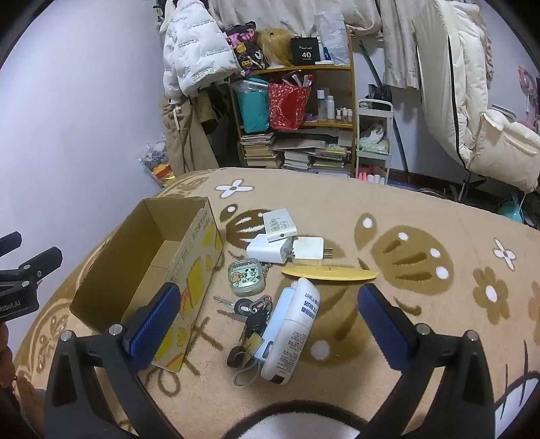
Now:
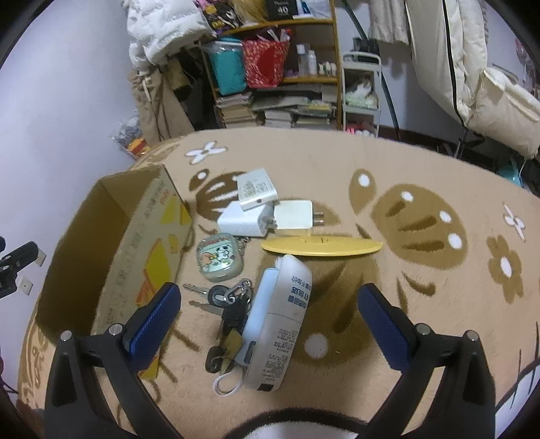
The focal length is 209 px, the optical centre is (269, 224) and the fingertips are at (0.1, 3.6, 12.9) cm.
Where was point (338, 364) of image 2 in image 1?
[338, 365]
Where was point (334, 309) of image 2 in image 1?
[336, 322]
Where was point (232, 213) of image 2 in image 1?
[259, 243]
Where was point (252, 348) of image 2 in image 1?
[270, 346]
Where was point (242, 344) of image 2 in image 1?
[261, 343]
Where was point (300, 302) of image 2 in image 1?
[310, 313]
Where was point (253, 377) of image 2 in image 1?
[269, 369]
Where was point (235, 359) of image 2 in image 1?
[254, 355]
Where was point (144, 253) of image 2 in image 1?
[189, 266]
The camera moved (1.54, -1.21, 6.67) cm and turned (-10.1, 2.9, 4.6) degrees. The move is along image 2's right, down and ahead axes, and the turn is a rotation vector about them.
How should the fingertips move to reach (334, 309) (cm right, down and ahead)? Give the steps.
Same point in image 1: (336, 322)
Lens distortion: too large to triangulate
Depth ≈ 20.2 cm
Right of the camera ≈ 7.0 cm
Down from the camera ≈ 9.1 cm
Offset = (right, down, depth) - fingertips = (7.0, 9.1, 20.2) - (0.1, 3.6, 12.9) = (6.9, 5.5, 7.3) cm
Would the fingertips close on that exact spot? no
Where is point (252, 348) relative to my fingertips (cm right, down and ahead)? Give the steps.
Same point in image 1: (270, 346)
Lens distortion: large, but it has little effect on this depth
With the camera's turn undone = (270, 346) rotated by (10.1, -2.9, -4.6) degrees = (267, 301)
Parallax in y = 301 - 348 = -47 px
Pixels from centre = 301 - 224 = 77 px
Depth = (focal length * move down - pixels from centre * move ahead) / parallax = (209 * (-1.21) - 77 * 6.67) / (-47) = (-252.89 - 513.59) / (-47) = -766.48 / (-47) = 16.3 cm
Right of the camera ≈ -1.4 cm
Down from the camera ≈ 11.1 cm
Offset = (right, down, depth) - fingertips = (-1.4, 11.1, 16.3) - (0.1, 3.6, 12.9) = (-1.5, 7.5, 3.4) cm
Would the fingertips close on that exact spot? no
